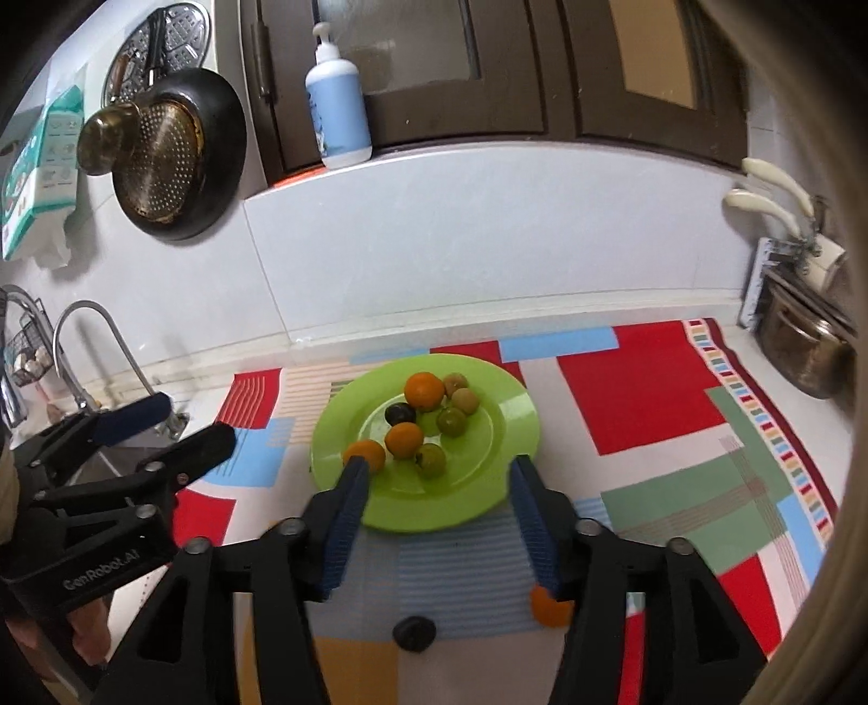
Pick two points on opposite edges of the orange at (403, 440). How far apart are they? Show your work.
Real size ~ 3.4 cm
Edges: (391, 453), (418, 426)
Apparent size = sqrt((418 - 391)**2 + (453 - 426)**2) = 38 px
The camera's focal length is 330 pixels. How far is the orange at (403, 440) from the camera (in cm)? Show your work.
Depth = focal length * real size / apparent size = 330 * 3.4 / 38 = 29.5 cm
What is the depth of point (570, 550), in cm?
7.0
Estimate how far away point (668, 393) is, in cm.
31.9
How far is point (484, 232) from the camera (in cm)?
35.0
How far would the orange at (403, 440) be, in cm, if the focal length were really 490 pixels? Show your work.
Depth = focal length * real size / apparent size = 490 * 3.4 / 38 = 43.8 cm
